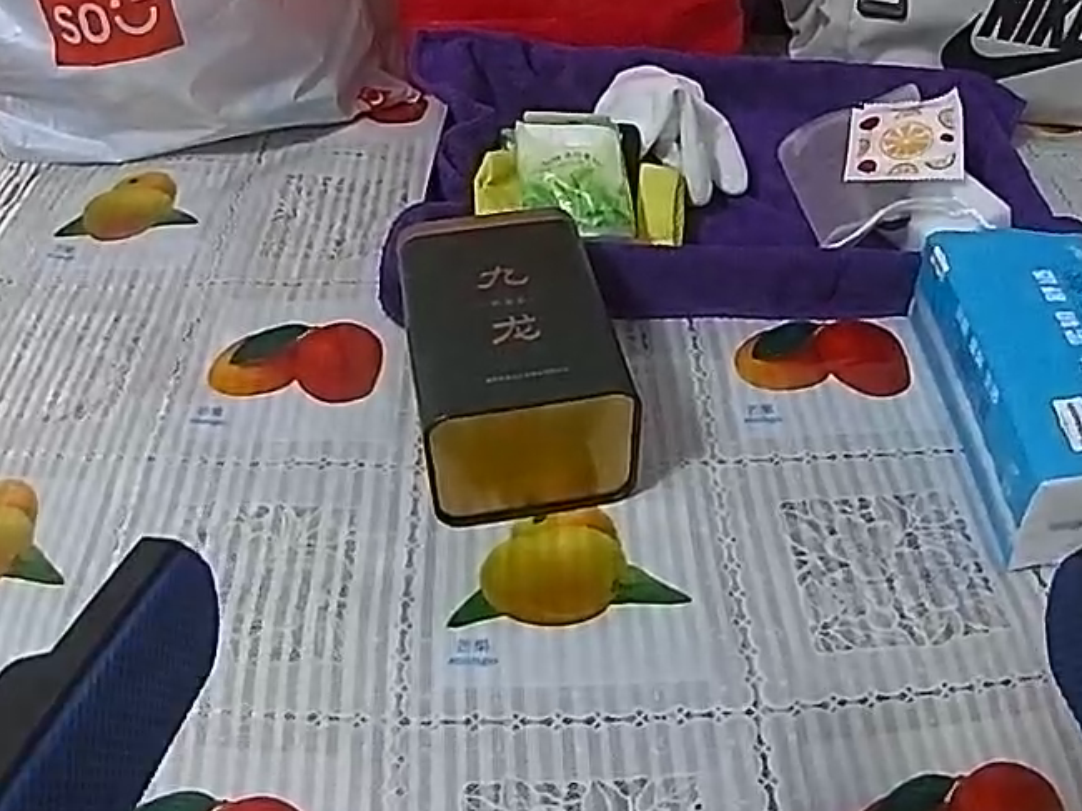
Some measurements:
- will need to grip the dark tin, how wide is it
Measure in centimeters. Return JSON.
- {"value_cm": 7.9}
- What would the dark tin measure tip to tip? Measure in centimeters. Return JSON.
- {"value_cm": 13.3}
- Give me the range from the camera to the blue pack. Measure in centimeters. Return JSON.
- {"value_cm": 37.8}
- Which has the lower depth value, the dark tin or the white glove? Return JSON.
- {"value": "dark tin"}
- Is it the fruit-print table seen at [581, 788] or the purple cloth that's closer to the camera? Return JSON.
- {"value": "fruit-print table"}
